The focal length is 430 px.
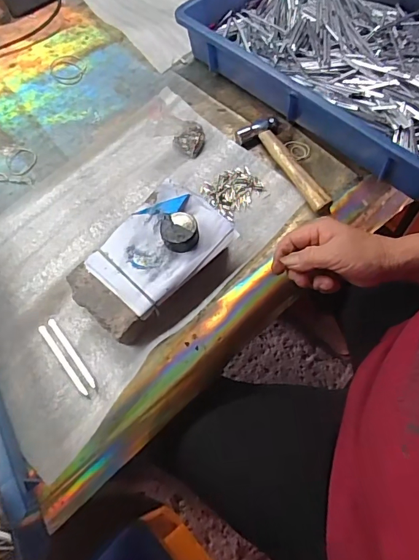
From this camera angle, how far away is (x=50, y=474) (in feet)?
1.357

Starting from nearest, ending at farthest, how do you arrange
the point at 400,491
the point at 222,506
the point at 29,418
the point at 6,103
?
the point at 400,491
the point at 29,418
the point at 222,506
the point at 6,103

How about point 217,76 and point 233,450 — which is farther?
point 217,76

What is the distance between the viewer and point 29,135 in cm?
57.5

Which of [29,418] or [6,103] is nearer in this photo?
[29,418]

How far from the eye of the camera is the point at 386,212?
52.7 centimetres

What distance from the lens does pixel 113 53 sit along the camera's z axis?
62.1 cm

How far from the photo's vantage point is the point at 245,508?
1.565ft

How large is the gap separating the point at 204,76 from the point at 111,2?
0.212 meters

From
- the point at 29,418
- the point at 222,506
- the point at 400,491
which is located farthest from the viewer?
the point at 222,506

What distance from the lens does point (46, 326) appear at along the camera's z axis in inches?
18.52

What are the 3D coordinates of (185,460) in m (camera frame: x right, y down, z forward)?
(-0.024, 0.184, 0.493)

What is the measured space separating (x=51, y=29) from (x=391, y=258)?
24.73 inches

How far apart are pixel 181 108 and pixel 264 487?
464mm

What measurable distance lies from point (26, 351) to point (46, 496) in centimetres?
13.2

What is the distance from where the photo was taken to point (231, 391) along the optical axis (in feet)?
1.716

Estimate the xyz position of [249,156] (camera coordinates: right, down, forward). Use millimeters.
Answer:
(53, -163, 540)

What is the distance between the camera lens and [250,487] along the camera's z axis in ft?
1.591

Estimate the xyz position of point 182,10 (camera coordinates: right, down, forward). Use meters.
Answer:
(-0.037, -0.367, 0.538)

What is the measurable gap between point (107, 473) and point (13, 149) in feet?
1.337

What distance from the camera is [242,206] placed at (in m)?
0.518

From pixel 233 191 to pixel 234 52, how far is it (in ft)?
0.603

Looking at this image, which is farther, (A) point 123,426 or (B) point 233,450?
(B) point 233,450
